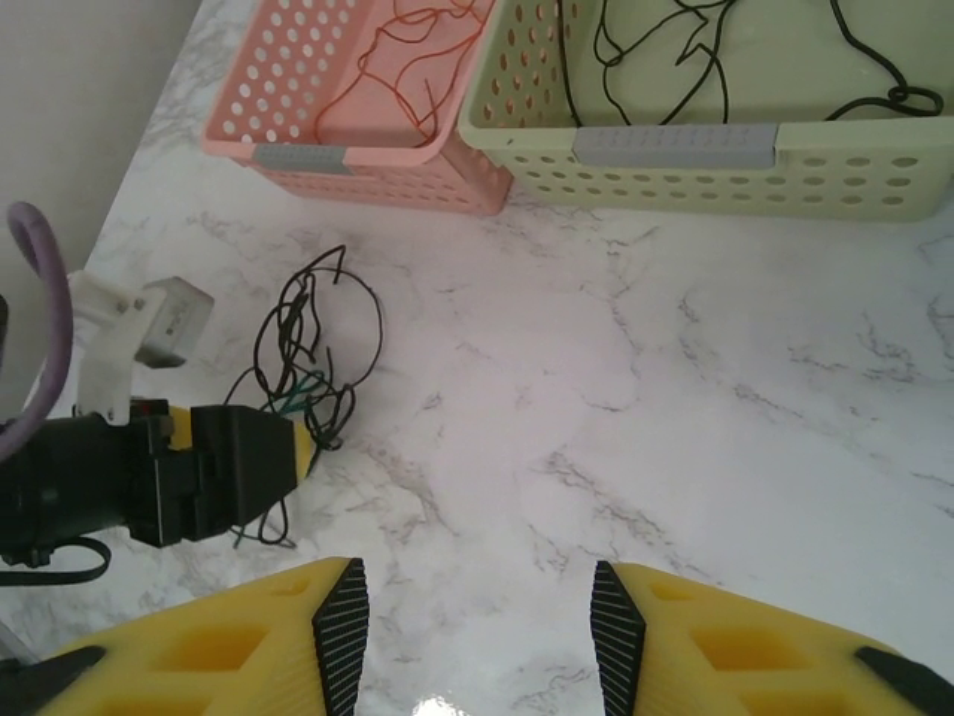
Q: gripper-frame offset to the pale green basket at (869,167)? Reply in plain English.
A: To get to the pale green basket: 0.148 m right, 0.042 m up and 0.165 m forward.
